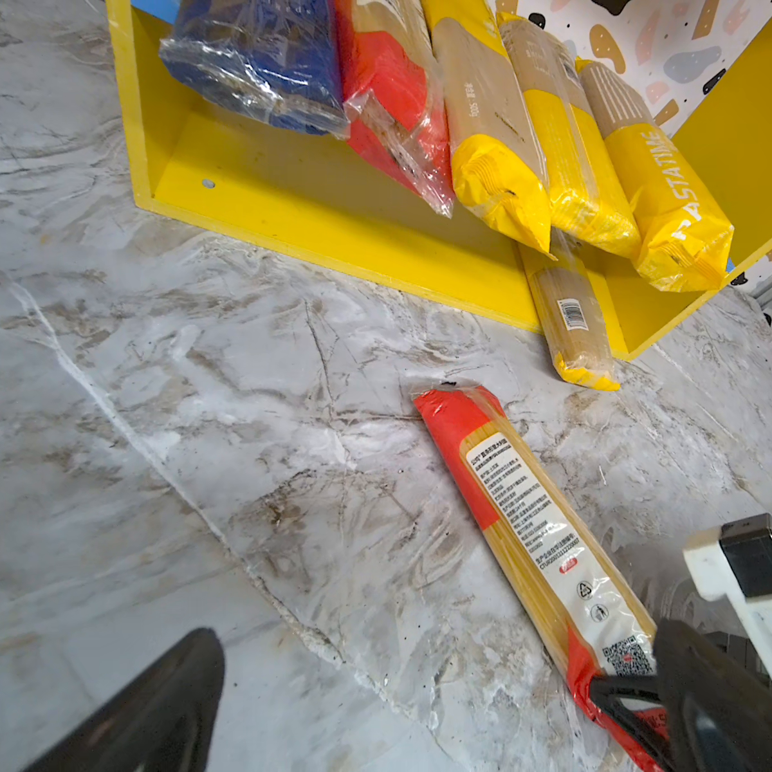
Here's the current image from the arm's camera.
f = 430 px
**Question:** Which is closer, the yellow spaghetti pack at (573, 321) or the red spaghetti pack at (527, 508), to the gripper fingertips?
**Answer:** red spaghetti pack

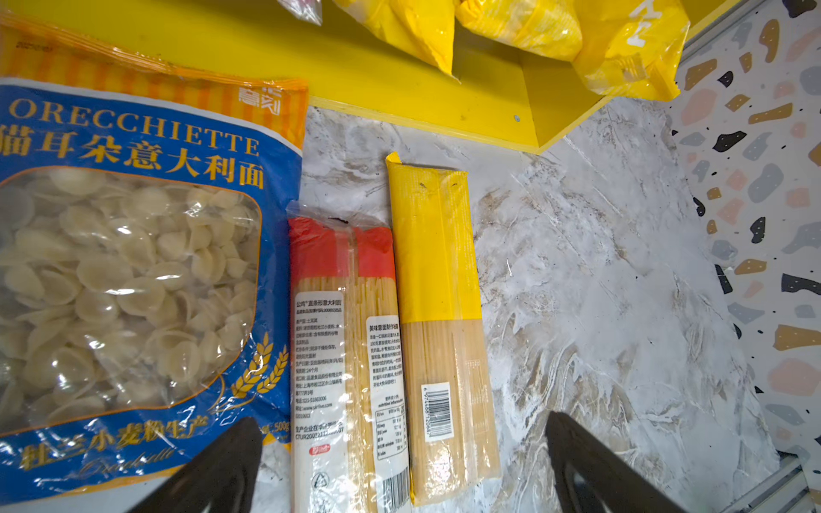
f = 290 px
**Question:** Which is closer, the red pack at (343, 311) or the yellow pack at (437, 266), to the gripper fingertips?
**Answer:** red pack

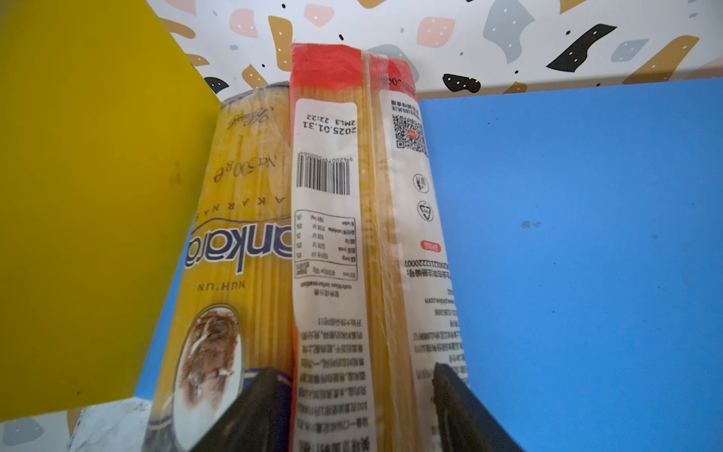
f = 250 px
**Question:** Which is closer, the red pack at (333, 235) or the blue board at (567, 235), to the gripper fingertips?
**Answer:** red pack

